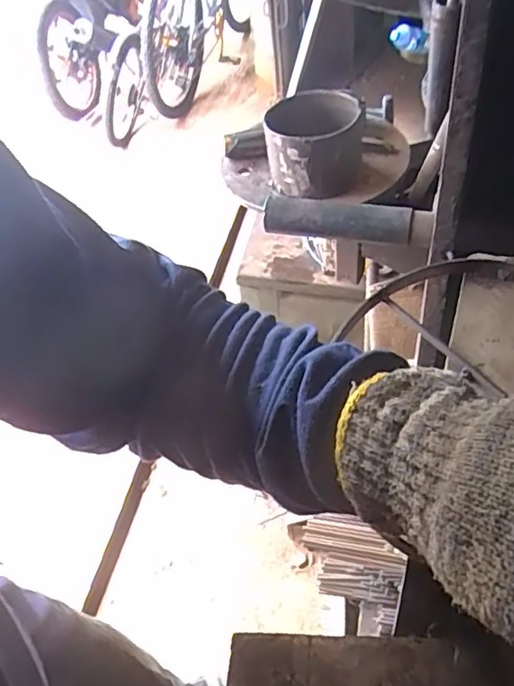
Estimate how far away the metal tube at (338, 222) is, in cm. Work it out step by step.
Endpoints: (264, 212), (412, 228)
Real size ≈ 13.8 cm
Apparent size = √((412 − 264)² + (228 − 212)²) = 149 px
Focal length ≈ 580 px
Distance = focal length × real size ÷ apparent size = 580 × 13.8 ÷ 149 = 53.7 cm
